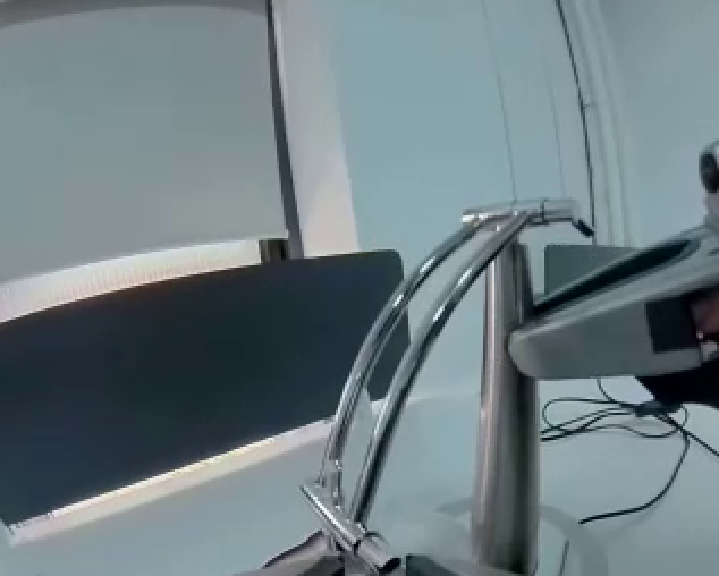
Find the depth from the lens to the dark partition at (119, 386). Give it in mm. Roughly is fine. 363 mm
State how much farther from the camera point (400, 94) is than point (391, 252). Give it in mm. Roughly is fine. 145 mm
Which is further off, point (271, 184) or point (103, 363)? point (271, 184)
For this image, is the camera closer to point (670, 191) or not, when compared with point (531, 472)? nope
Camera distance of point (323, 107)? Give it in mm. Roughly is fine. 660 mm
